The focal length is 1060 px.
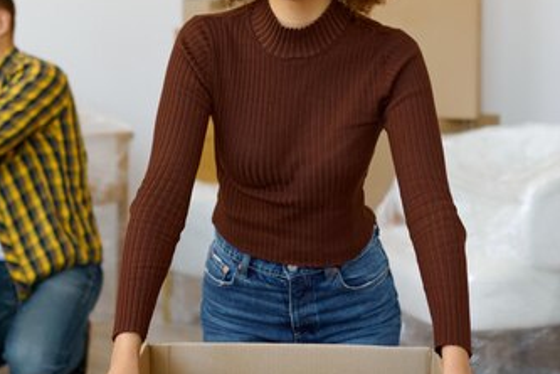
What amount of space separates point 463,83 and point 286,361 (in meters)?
2.18

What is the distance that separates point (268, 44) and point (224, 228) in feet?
0.80

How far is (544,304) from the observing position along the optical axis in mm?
2555

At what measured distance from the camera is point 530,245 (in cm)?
252

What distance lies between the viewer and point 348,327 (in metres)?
1.32

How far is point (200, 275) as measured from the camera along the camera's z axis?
3.11 meters

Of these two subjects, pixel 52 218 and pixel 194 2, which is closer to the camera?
pixel 52 218

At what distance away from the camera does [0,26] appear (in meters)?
2.40

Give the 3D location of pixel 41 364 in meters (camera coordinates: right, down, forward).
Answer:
(-0.54, 0.40, 2.38)

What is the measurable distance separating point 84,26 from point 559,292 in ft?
6.67

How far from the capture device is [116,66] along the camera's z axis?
393 centimetres

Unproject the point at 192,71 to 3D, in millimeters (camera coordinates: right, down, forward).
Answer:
(-100, -132, 1201)

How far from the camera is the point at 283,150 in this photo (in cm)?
124

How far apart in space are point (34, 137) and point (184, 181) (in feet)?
4.42

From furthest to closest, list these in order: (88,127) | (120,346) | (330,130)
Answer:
1. (88,127)
2. (330,130)
3. (120,346)

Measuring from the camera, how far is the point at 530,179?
2594mm

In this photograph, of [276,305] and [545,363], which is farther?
[545,363]

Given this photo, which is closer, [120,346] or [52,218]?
[120,346]

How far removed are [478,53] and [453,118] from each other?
8.5 inches

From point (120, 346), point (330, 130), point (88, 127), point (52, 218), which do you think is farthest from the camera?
point (88, 127)

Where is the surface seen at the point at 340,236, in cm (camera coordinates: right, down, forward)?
(7, 6, 130)

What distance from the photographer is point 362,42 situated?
4.01ft

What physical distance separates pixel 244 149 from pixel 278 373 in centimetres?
31
